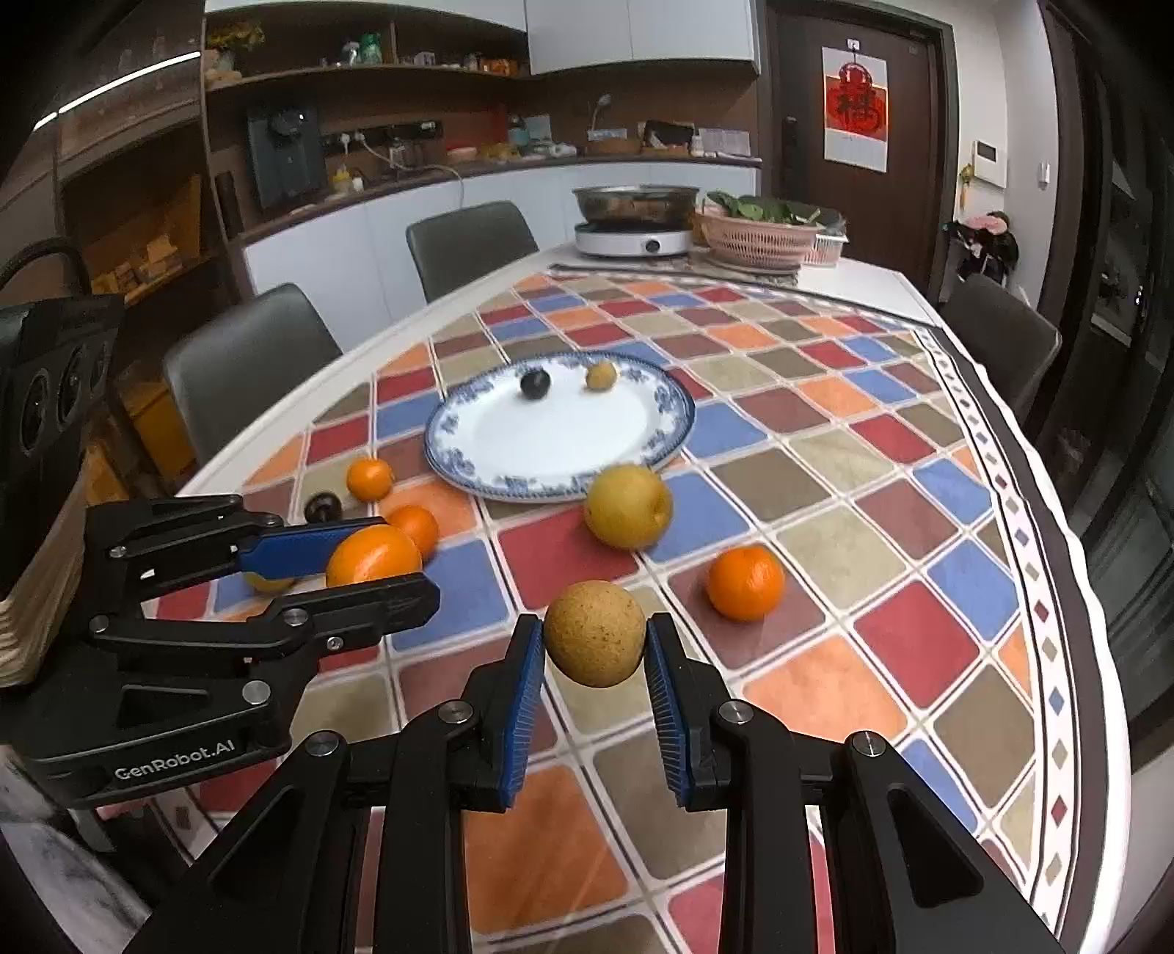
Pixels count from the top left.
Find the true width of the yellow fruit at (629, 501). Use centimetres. About 4.8 centimetres.
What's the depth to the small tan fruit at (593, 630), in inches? About 4.2 inches.
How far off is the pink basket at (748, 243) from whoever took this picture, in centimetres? Looks like 65.8 centimetres.
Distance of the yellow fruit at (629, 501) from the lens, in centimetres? The yellow fruit at (629, 501) sits about 23.7 centimetres away.
